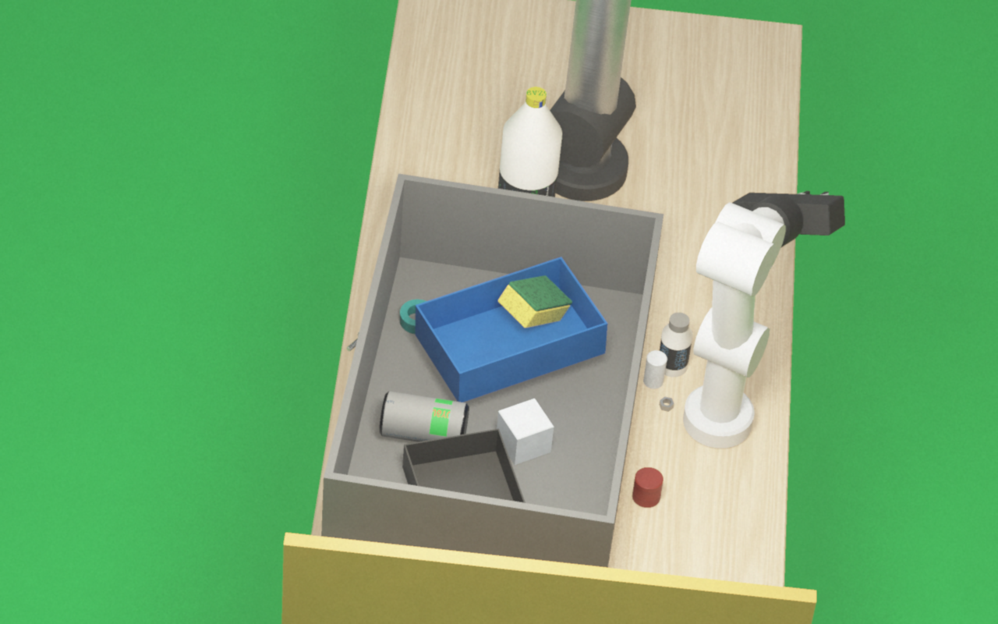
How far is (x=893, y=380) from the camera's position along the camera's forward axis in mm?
5762

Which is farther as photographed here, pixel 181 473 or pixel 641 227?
pixel 181 473

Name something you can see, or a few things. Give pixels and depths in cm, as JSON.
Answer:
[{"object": "nut", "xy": [667, 406], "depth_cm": 464.9}]

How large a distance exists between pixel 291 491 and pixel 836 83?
1514mm

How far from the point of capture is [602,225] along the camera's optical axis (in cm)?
471.6

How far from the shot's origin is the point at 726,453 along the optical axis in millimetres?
4609

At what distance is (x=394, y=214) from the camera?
465.7cm

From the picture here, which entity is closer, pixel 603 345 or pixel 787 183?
pixel 603 345

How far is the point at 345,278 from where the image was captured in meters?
5.845

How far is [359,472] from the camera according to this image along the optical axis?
4.536 metres

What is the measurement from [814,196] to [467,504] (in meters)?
0.710

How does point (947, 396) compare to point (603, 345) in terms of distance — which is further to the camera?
point (947, 396)

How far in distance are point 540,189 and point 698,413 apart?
1.378 feet

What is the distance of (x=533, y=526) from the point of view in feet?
14.162

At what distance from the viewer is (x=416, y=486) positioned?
430.9 centimetres

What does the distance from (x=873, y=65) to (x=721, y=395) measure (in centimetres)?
192.9

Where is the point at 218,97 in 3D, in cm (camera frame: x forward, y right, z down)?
(615.0, -54.5, -41.6)

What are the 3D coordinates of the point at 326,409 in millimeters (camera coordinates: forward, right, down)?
(5626, -307, 174)
